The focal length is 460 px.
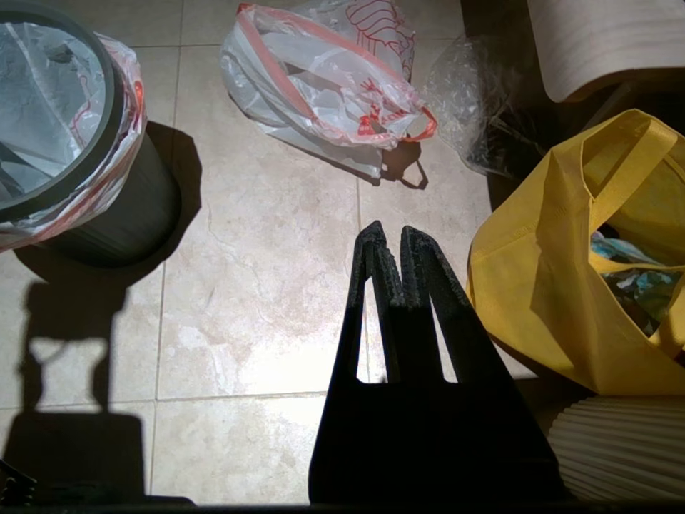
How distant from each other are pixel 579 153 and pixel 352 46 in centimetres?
34.8

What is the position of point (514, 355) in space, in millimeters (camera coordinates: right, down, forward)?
(253, 144, 664)

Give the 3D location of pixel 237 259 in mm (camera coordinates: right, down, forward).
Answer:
(-161, 4, 715)

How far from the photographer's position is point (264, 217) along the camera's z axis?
735 millimetres

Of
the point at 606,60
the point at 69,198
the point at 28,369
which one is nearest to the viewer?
the point at 606,60

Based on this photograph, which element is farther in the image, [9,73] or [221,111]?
[221,111]

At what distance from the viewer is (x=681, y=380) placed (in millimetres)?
353

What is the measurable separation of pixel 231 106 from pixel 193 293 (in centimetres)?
32.8

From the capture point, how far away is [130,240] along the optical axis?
25.38 inches

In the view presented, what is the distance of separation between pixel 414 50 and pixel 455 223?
0.999 ft

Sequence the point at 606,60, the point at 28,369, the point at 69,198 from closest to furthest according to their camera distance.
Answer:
the point at 606,60 → the point at 69,198 → the point at 28,369

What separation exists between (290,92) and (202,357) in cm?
39.3

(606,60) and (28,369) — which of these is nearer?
(606,60)

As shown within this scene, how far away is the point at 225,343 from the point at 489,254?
1.298ft

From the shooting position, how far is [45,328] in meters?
0.673

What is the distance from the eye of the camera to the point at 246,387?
0.662 metres

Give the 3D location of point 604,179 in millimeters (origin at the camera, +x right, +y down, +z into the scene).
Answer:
(248, -73, 421)

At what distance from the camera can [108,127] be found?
1.525 feet

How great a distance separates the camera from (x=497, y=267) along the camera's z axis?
0.590 m

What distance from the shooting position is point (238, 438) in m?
0.642

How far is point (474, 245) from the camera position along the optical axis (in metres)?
0.658

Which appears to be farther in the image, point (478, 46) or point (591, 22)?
point (478, 46)

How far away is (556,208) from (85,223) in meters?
0.525
